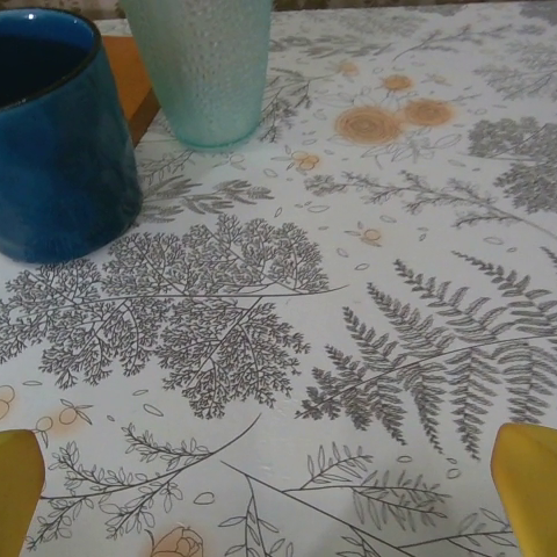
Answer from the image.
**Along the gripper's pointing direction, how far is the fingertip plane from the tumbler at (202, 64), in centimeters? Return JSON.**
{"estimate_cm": 18}

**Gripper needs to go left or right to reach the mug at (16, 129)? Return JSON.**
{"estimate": "left"}

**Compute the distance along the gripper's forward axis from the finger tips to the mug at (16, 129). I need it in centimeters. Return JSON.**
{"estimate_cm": 10}

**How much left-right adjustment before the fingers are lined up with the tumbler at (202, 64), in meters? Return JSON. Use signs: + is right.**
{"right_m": -0.03}

